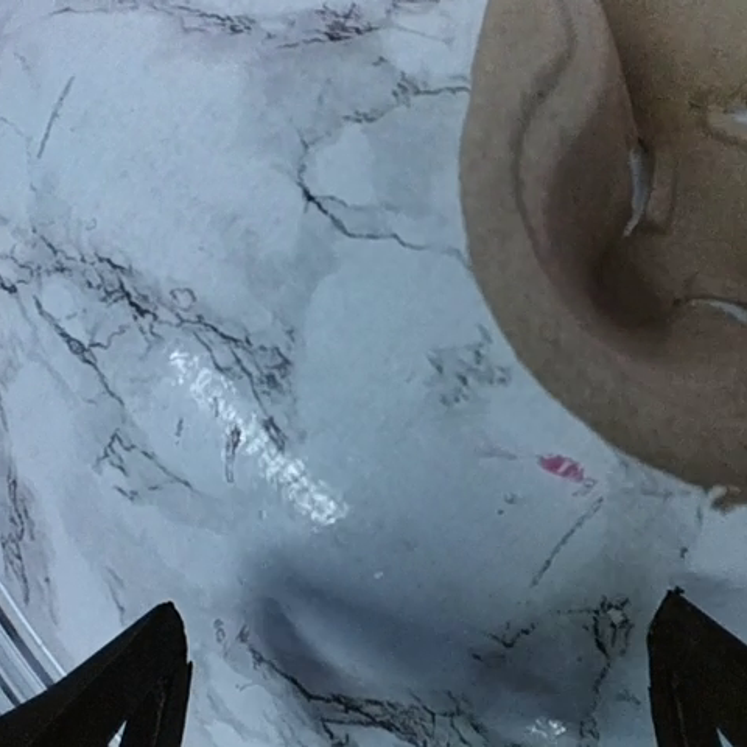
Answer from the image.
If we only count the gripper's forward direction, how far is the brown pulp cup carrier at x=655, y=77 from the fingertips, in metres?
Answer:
It's 0.051 metres.
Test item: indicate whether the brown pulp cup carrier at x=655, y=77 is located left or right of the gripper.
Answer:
Going by the photo, right.
